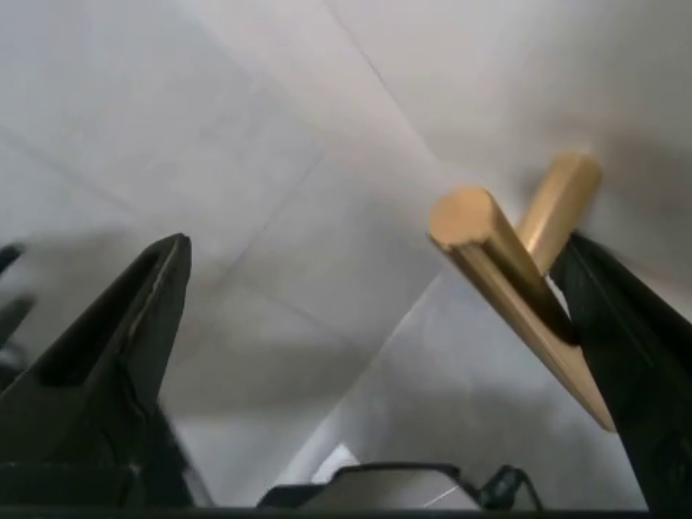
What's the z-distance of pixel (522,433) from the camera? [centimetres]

68 cm

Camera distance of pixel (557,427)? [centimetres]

66 cm

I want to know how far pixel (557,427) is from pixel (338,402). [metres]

0.39 m

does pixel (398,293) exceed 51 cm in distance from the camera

yes

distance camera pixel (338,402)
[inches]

35 in

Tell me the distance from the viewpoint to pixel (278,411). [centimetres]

83 cm

